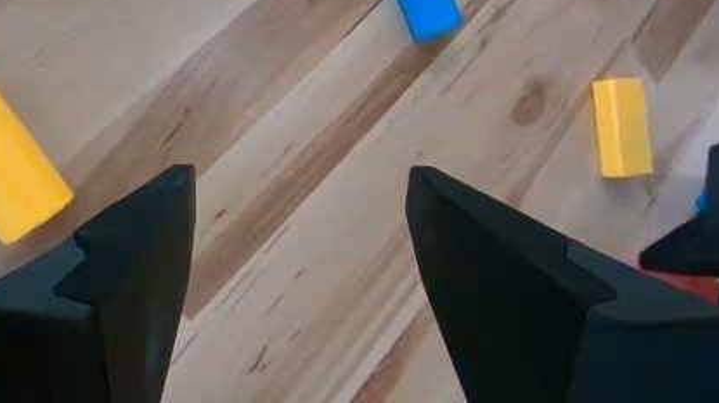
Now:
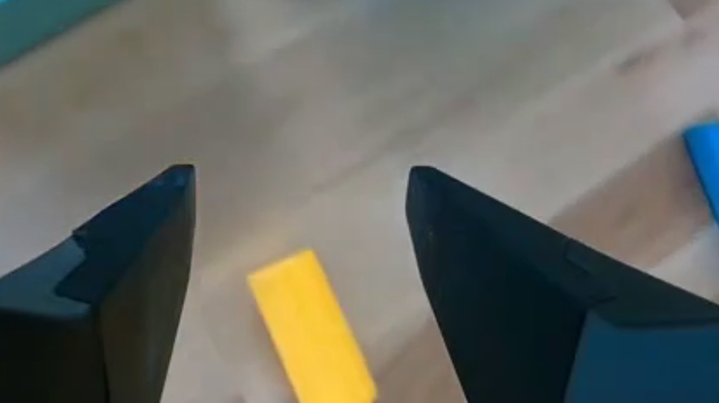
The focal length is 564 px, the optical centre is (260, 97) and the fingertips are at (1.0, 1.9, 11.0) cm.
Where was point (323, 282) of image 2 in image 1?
out of view
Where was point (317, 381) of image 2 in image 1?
[1, 207]
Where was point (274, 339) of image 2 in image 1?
out of view
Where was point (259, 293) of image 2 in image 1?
out of view
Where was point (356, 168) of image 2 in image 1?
out of view
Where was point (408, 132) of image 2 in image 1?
out of view
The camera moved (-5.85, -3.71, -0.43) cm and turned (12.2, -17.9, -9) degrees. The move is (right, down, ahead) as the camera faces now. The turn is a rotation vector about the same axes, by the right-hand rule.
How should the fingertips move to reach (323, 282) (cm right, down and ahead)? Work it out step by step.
Same point in image 1: out of view, so can't triangulate
Depth by eye ≈ 22.5 cm
Right of the camera = (x − centre x) × depth ÷ focal length = (323 − 260) × 22.5 ÷ 564 = 2.5 cm
Down from the camera = (y − centre y) × depth ÷ focal length = (282 − 97) × 22.5 ÷ 564 = 7.4 cm
From the fingertips = (right, down, depth) − fingertips = (2.5, 7.4, 22.5) − (1.0, 1.9, 11.0) = (1.5, 5.5, 11.5) cm
Between the fingers? no
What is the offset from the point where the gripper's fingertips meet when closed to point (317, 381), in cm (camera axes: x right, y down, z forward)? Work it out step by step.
Same point in image 1: (1, 207)
Lens distortion: small
Corrected for the turn = (1, 207) rotated by (-12.2, 17.9, 9) degrees = (162, 294)
Parallax in x = 162 − 317 = -155 px
Pixels from centre = 162 − 260 = -98 px
Depth = (focal length × move right − pixels from centre × move ahead) ÷ parallax = (564 × (-5.85) − (-98) × (-0.43)) ÷ (-155) = (-3299.4 − 42.14) ÷ (-155) = -3341.54 ÷ (-155) = 21.6 cm
Right of the camera = (x − centre x) × depth ÷ focal length = (317 − 260) × 21.6 ÷ 564 = 2.2 cm
Down from the camera = (y − centre y) × depth ÷ focal length = (381 − 97) × 21.6 ÷ 564 = 10.9 cm
From the fingertips = (right, down, depth) − fingertips = (2.2, 10.9, 21.6) − (1.0, 1.9, 11.0) = (1.2, 9.0, 10.6) cm
Between the fingers? no
